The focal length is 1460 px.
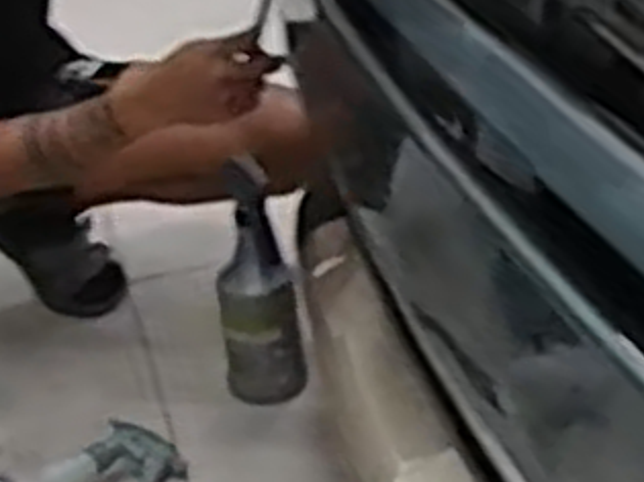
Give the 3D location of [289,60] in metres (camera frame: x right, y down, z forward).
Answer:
(-0.028, -0.155, 1.259)

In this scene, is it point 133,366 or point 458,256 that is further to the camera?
point 133,366

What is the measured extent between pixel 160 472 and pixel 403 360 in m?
0.362

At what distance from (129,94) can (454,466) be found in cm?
50.3

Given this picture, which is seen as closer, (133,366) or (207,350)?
(133,366)

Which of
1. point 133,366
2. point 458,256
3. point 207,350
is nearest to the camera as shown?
point 458,256

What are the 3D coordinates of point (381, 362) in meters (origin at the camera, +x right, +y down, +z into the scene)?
(0.051, 0.105, 1.257)

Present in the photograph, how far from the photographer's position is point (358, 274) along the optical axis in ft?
4.182

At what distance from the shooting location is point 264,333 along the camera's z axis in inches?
61.66

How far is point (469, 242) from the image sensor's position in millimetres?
1230

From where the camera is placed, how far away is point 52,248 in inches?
72.11

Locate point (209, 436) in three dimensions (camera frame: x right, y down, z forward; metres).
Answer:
(-0.117, 0.203, 1.507)

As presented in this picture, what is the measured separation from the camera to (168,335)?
192.6cm

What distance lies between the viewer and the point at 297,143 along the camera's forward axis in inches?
52.46

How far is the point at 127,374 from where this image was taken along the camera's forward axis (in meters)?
1.706

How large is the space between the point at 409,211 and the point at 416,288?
6.6 cm

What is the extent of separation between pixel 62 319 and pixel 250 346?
0.413 metres

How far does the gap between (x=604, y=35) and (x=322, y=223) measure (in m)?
0.712

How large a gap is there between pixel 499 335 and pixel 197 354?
2.563 ft

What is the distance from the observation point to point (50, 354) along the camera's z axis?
1.853 m

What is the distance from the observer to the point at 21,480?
1408mm

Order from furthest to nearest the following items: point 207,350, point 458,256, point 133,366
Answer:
1. point 207,350
2. point 133,366
3. point 458,256
